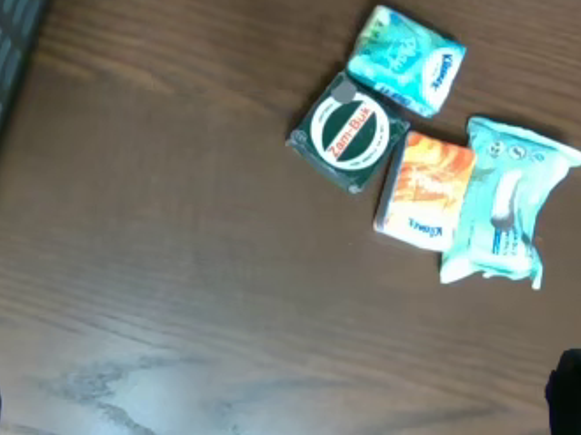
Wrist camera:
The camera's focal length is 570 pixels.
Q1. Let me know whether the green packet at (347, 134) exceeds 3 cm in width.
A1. yes

